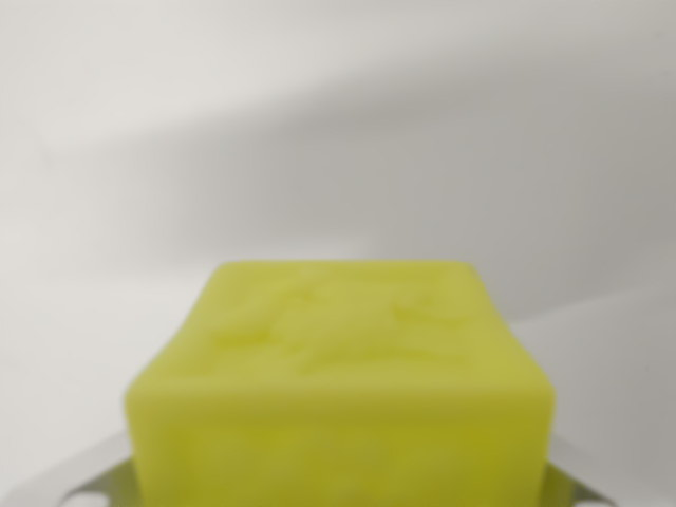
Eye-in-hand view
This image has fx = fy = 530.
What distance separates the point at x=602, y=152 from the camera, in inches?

6.5 in

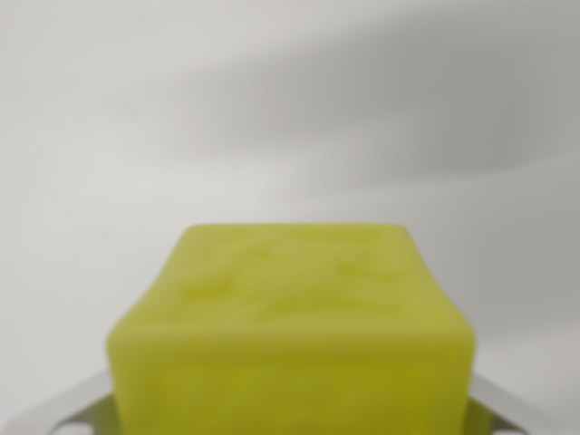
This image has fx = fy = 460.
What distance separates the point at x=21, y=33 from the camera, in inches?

9.6 in

